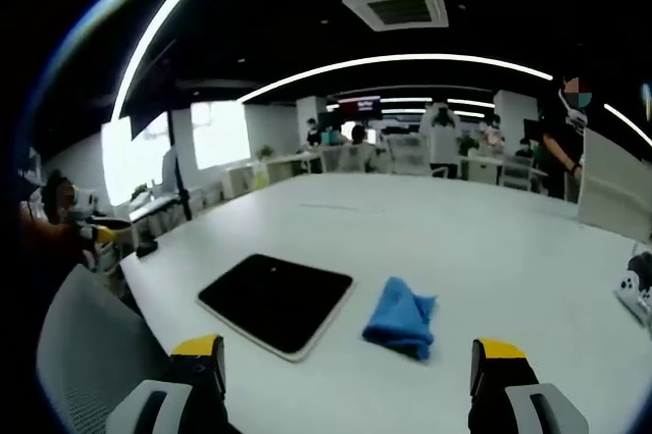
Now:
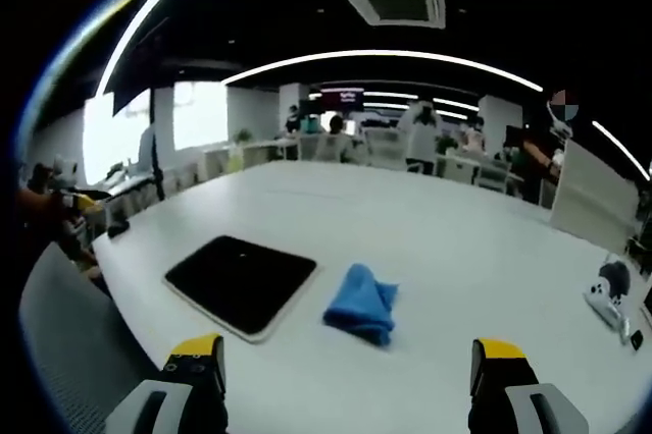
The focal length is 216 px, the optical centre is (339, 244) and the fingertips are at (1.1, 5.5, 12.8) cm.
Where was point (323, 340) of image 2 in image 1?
[362, 356]
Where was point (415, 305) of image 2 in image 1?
[451, 316]
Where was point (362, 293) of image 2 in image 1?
[401, 308]
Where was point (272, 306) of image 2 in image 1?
[311, 324]
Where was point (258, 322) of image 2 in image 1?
[297, 341]
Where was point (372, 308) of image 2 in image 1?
[411, 322]
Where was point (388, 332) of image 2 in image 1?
[427, 346]
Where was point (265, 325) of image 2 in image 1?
[304, 344]
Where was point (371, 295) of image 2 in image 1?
[409, 309]
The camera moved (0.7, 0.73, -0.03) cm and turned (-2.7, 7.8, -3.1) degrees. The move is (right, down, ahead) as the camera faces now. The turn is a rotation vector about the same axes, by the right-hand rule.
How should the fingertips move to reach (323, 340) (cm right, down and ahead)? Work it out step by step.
Same point in image 1: (362, 356)
Lens distortion: small
Without the rotation = (362, 356) rotated by (2.7, -7.8, 3.1) degrees = (327, 343)
Parallax in x = 327 - 323 = 4 px, too small to triangulate
Depth ≈ 21.3 cm
Right of the camera ≈ -1.7 cm
Down from the camera ≈ 10.2 cm
Offset = (right, down, depth) - fingertips = (-1.7, 10.2, 21.3) - (1.1, 5.5, 12.8) = (-2.8, 4.7, 8.5) cm
If I closed now, would that point be between the fingertips? no
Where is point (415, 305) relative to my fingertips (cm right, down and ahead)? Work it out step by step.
Same point in image 1: (451, 316)
Lens distortion: too large to triangulate
Depth ≈ 26.0 cm
Right of the camera ≈ 9.8 cm
Down from the camera ≈ 7.9 cm
Offset = (right, down, depth) - fingertips = (9.8, 7.9, 26.0) - (1.1, 5.5, 12.8) = (8.7, 2.4, 13.2) cm
If I closed now, would that point be between the fingertips? no
